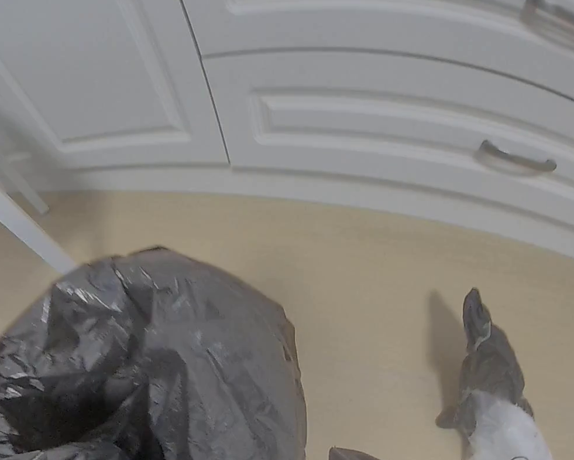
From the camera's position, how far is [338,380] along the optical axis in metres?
0.367

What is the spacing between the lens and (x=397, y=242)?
49.8 centimetres

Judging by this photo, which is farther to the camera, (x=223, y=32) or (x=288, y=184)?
(x=288, y=184)

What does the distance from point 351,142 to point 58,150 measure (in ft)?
1.772

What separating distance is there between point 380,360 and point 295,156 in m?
0.303

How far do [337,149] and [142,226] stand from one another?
36.7 cm

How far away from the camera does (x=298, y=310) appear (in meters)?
0.430

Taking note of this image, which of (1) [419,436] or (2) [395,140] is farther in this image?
(2) [395,140]

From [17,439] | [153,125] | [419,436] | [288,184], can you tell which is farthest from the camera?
[288,184]

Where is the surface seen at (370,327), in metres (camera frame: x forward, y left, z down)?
(0.413, -0.118, 0.126)

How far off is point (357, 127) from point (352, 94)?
47mm

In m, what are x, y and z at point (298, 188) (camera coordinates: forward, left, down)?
(0.530, -0.020, -0.069)

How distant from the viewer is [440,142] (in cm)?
40.0

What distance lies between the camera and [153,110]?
42.6cm

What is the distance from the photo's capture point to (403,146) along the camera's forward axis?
42.1 cm

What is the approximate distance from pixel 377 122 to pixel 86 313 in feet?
1.281

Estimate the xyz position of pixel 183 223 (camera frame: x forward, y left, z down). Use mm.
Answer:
(536, 184, -16)

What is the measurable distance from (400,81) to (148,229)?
459 millimetres

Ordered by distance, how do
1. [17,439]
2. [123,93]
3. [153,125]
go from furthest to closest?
[153,125] > [123,93] > [17,439]

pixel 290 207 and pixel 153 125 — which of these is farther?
pixel 290 207

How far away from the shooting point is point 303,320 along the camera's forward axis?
1.378 ft

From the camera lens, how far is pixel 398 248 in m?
0.491

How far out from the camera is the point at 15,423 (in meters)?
0.125
